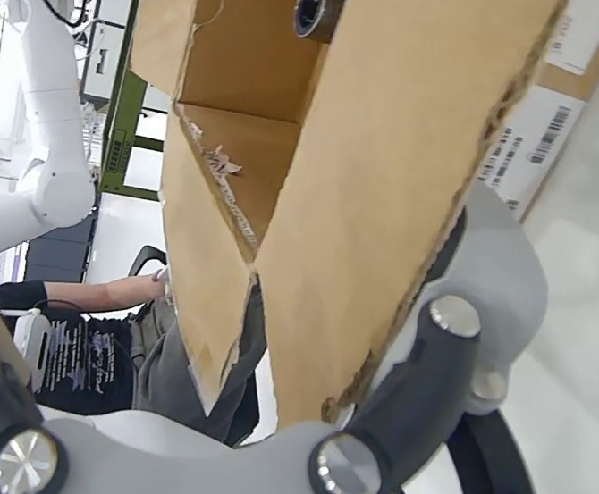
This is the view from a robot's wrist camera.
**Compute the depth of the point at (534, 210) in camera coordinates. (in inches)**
10.9

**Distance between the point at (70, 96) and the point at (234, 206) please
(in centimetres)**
42.7

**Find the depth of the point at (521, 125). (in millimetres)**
241

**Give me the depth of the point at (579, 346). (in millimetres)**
256

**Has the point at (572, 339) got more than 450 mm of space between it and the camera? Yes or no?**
No

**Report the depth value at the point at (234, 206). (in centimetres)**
27.4

